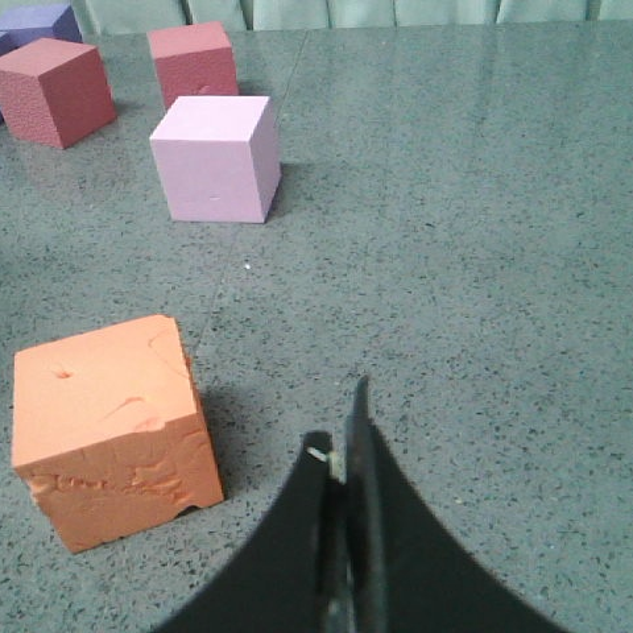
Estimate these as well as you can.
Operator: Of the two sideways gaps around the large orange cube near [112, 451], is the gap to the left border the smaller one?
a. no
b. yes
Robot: b.
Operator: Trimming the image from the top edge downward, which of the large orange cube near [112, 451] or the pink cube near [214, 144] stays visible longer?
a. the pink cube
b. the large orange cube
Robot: b.
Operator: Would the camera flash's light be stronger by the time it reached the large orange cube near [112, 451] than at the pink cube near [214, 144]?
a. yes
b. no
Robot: a.
